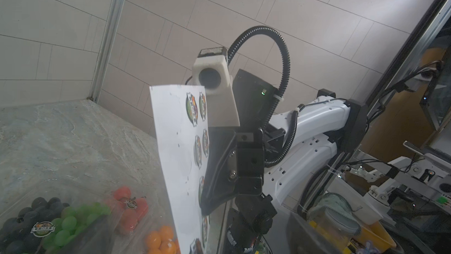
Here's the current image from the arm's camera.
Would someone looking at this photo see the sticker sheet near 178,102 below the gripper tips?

no

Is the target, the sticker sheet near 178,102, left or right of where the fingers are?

left

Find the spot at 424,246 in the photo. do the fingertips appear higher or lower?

higher

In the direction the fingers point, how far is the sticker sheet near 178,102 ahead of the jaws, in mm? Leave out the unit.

31

